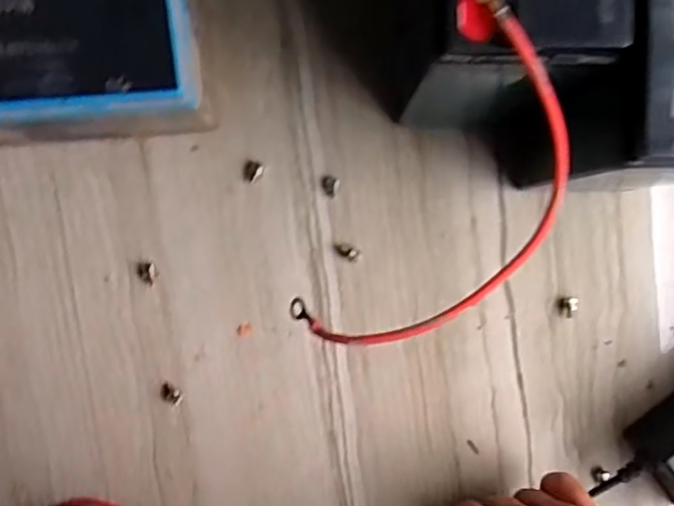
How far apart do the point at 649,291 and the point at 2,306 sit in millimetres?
412

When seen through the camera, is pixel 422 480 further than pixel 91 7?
Yes

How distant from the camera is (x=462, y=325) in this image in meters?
0.431

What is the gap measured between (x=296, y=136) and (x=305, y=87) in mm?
30

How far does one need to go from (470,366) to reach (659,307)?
13.5cm

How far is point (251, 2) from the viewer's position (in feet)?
1.390

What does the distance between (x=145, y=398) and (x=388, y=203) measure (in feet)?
0.644

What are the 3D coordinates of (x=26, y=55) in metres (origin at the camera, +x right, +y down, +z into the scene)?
(-0.138, -0.088, 0.325)

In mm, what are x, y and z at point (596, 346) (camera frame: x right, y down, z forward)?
(175, 63, 431)

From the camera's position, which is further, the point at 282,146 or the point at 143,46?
the point at 282,146

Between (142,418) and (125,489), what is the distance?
0.158 feet

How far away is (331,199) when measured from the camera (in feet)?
1.399

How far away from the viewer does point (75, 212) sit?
0.425m

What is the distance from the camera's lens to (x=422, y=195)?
1.404ft

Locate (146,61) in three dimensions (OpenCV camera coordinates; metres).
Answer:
(-0.086, -0.087, 0.325)

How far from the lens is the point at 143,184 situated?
0.424 metres

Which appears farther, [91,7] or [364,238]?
[364,238]

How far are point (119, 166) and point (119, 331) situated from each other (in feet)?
0.330

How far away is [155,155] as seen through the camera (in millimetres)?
424

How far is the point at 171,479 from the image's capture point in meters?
0.428

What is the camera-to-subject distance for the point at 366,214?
42.7 cm
